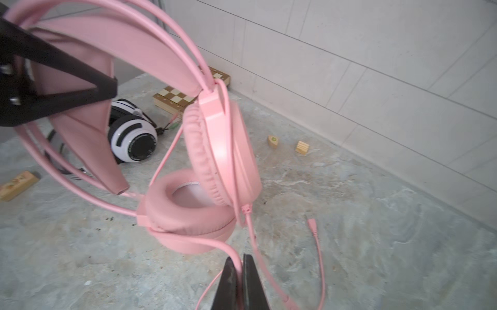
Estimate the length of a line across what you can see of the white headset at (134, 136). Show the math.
Actual span ≈ 11.6 cm
Edge pixels: (132, 162), (138, 107)
Span in pixels = sqrt((138 - 132)^2 + (162 - 107)^2) = 55 px
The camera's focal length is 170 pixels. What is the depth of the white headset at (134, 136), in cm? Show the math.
Distance = focal length * actual span / span in pixels = 170 * 11.6 / 55 = 35.9 cm
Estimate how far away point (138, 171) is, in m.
0.417
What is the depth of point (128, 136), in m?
0.359
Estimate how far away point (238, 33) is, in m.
0.520
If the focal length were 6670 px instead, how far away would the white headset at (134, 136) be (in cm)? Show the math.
Distance = focal length * actual span / span in pixels = 6670 * 11.6 / 55 = 1406.8 cm
